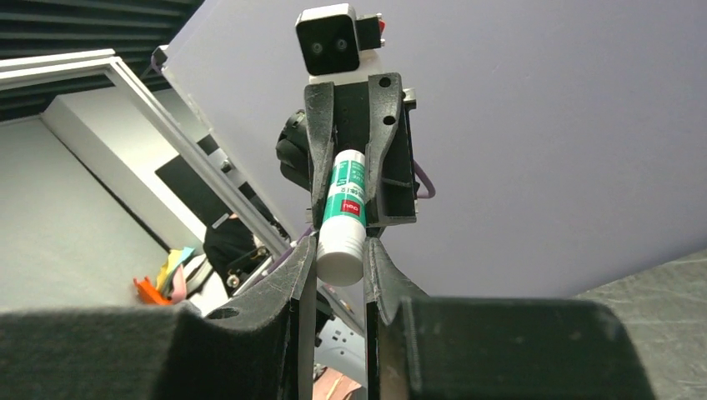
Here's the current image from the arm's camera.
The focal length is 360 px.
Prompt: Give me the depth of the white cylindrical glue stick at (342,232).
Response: 14.0 centimeters

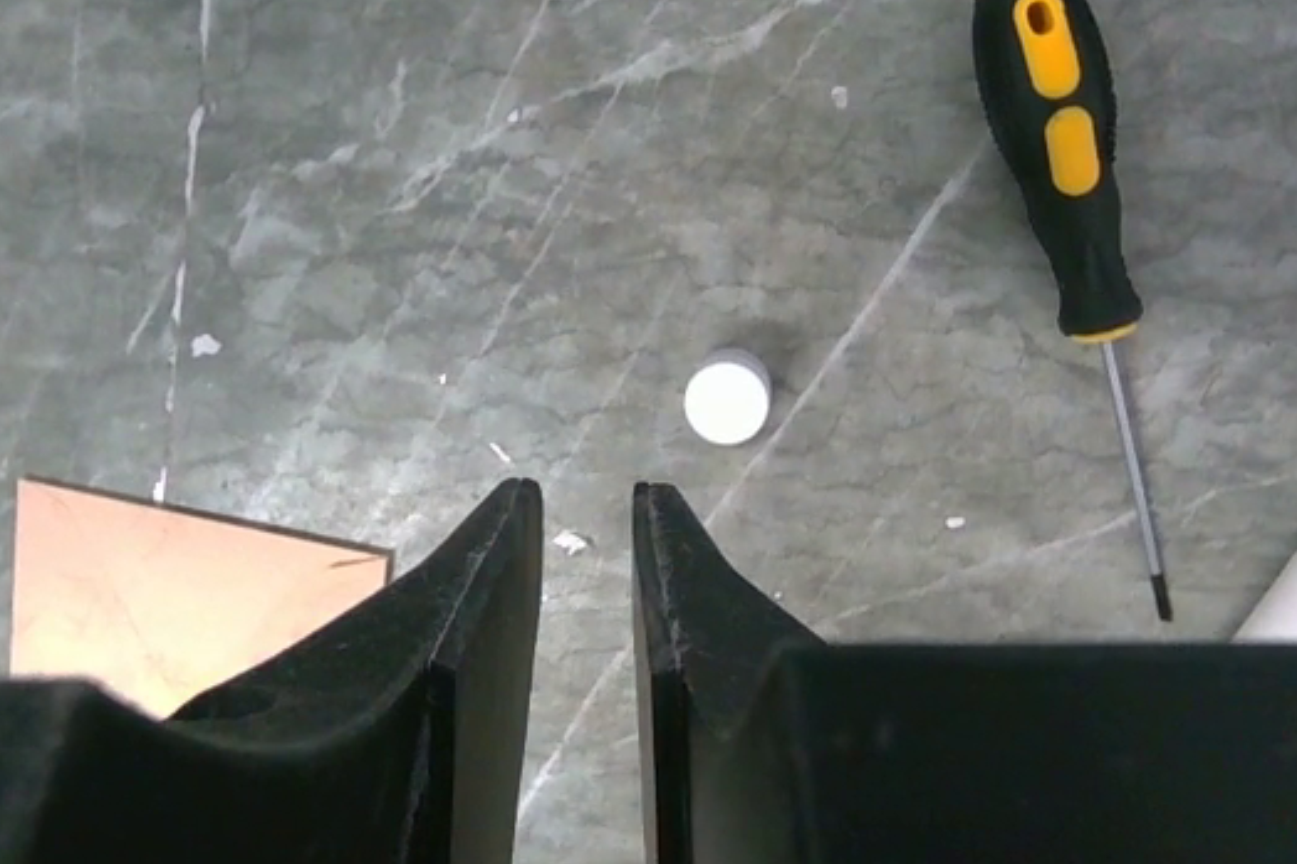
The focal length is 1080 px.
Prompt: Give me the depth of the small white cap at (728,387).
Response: 25.0 centimeters

